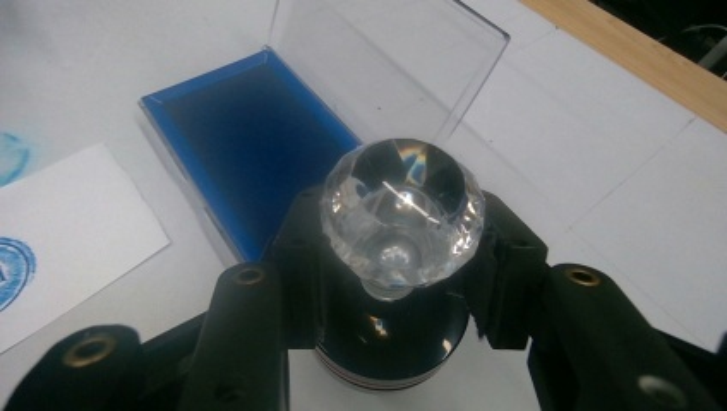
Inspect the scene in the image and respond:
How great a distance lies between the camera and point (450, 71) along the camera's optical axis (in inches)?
10.45

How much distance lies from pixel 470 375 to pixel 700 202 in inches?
7.18

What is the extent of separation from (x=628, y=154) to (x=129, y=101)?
0.315m

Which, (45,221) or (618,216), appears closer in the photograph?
(45,221)

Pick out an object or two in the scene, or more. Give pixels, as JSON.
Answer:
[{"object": "faceted clear knob", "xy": [400, 209]}]

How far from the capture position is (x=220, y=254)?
18.1 centimetres

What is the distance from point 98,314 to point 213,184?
0.247 feet

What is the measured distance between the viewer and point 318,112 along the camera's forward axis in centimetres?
21.5

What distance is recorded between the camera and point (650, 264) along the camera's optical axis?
0.644ft

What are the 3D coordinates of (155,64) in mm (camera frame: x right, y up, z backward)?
(-139, 95, -248)

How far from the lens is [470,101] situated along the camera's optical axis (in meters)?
0.245

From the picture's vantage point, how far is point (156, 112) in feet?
0.677

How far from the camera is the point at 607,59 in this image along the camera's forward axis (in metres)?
0.288

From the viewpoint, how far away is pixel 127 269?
0.570ft

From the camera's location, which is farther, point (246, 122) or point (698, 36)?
point (698, 36)

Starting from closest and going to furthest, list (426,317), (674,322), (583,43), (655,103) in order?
(426,317), (674,322), (655,103), (583,43)

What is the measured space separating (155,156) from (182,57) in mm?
87

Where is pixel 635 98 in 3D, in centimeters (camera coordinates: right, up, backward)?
(19.6, 7.7, -26.6)
